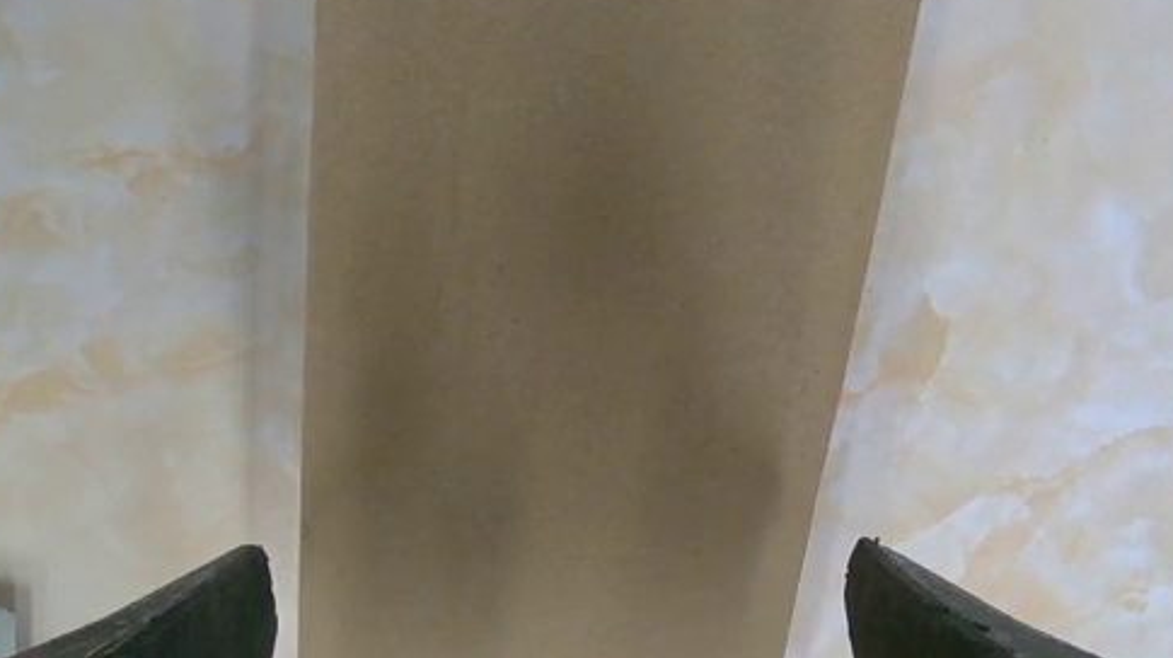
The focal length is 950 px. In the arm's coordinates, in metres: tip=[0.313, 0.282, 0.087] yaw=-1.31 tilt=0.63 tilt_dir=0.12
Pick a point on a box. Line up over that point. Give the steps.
Box: pixel (613, 71)
Where the gripper would land: (554, 527)
Offset right in the image: about 0.007 m
Offset up in the image: about 0.075 m
Image right, in the arm's axes = (cos(yaw), sin(yaw)) = (cos(-1.31), sin(-1.31)) = (0.258, -0.966)
Image up, in the arm's axes = (-sin(yaw), cos(yaw)) = (0.966, 0.258)
Move = offset right * image right + offset up * image up = 0.007 * (0.258, -0.966) + 0.075 * (0.966, 0.258) = (0.074, 0.013) m
Goal = tip + move = (0.313, 0.282) + (0.074, 0.013) = (0.387, 0.295) m
Length of the move = sqrt(0.074^2 + 0.013^2) = 0.075 m
Already lined up (within 0.02 m)? 0.075 >= 0.02, so no
